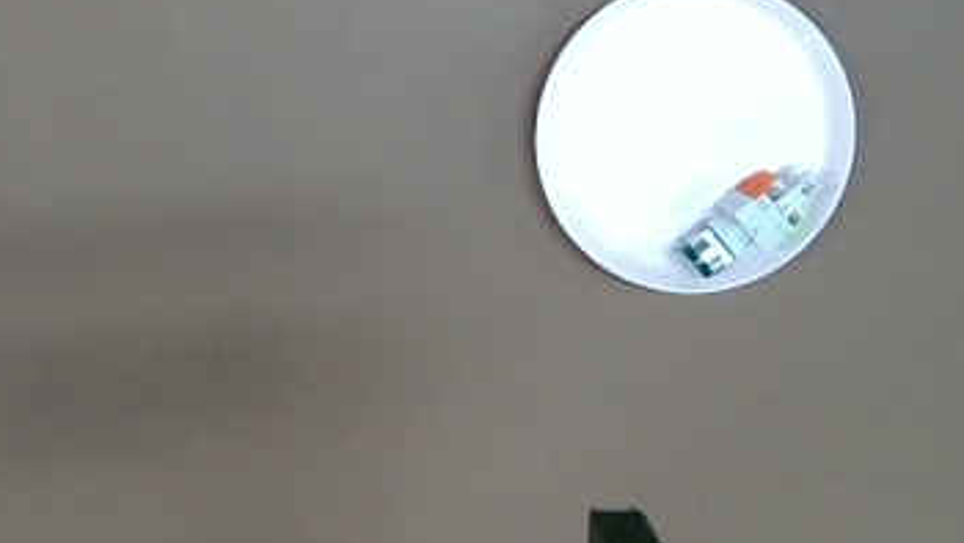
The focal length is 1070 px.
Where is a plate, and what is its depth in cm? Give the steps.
Pixel: (698, 84)
Endpoints: (581, 248), (809, 20)
Size in the image = sqrt((809 - 581)^2 + (248 - 20)^2) = 322 px
True size: about 18.7 cm
Depth = focal length * true size / size in the image = 1070 * 18.7 / 322 = 62.1 cm
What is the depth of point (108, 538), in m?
0.671
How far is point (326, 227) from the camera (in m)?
0.646
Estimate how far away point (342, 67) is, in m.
0.636
